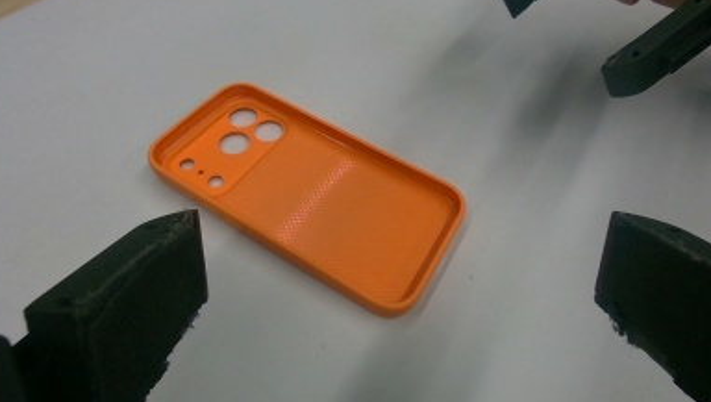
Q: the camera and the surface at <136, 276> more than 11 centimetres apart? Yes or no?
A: no
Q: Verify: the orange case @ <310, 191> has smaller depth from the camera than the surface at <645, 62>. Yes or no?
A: no
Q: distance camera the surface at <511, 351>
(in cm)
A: 16.8 centimetres
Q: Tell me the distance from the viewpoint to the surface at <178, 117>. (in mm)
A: 241 millimetres
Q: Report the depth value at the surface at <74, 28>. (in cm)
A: 29.1 centimetres
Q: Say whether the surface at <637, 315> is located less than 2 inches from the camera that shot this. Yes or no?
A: no
